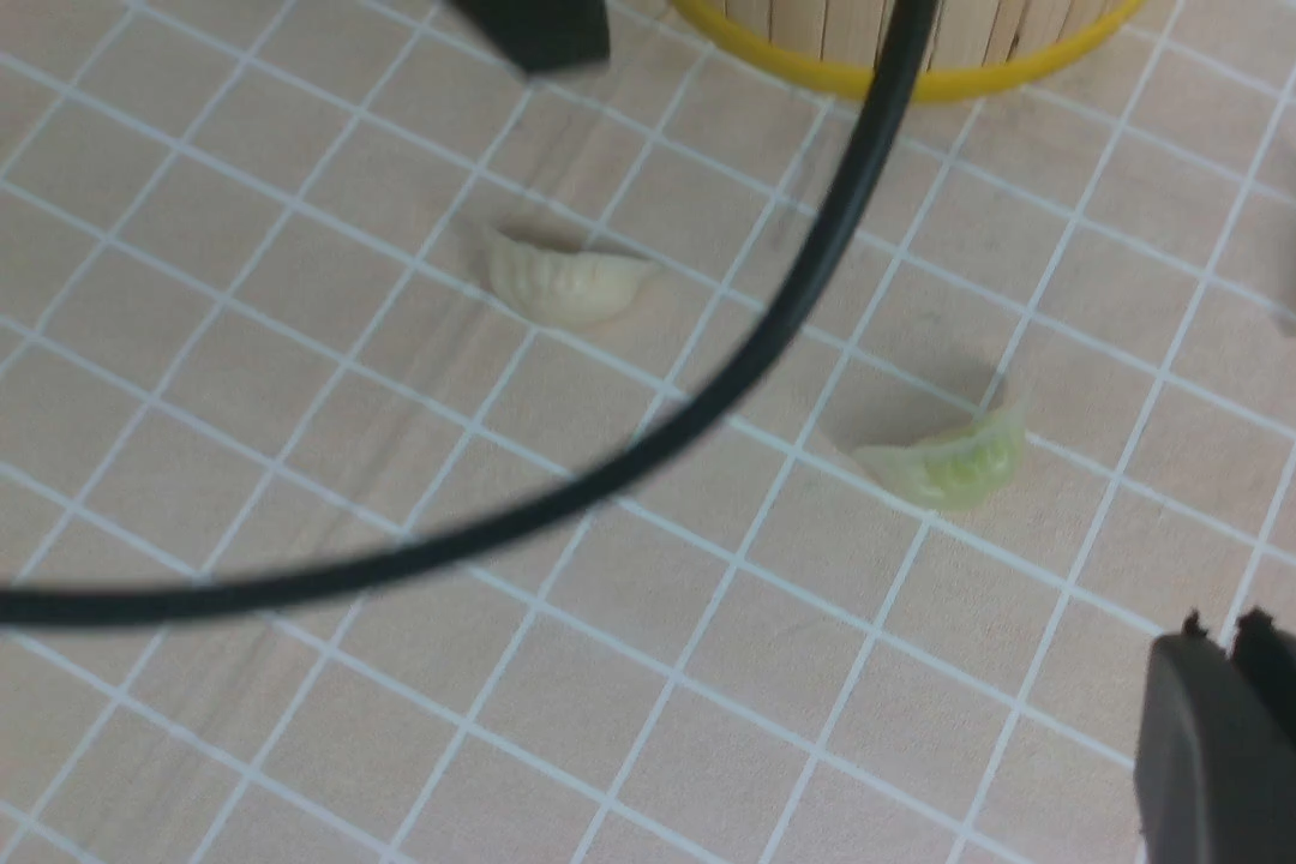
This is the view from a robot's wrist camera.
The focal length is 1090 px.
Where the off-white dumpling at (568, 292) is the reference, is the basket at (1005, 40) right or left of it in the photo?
right
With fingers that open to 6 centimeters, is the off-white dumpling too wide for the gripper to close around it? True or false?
false
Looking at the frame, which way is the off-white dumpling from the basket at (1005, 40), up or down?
down
